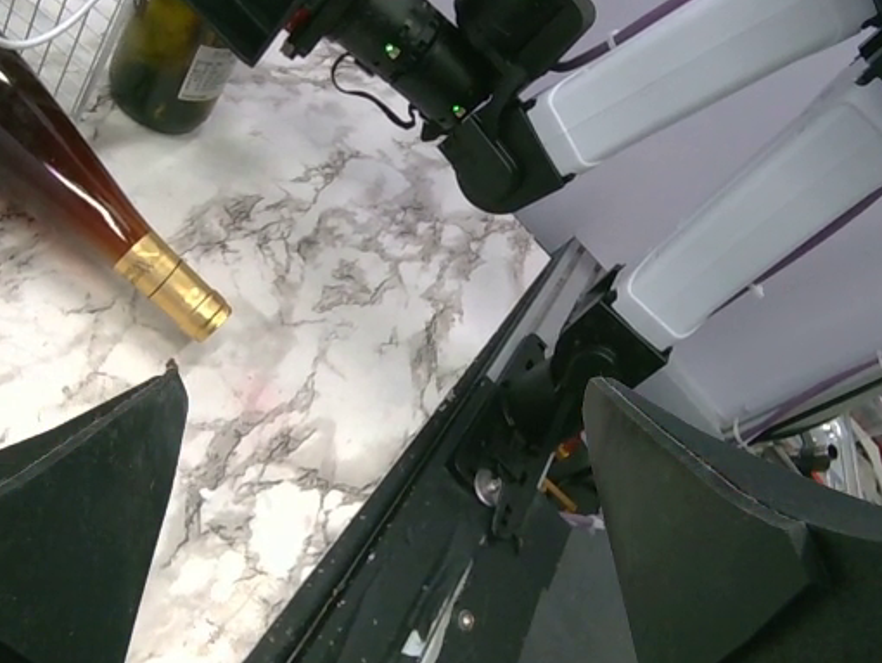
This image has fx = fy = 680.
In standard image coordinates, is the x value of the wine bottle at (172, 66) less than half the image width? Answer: yes
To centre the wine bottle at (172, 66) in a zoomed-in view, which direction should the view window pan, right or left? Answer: left
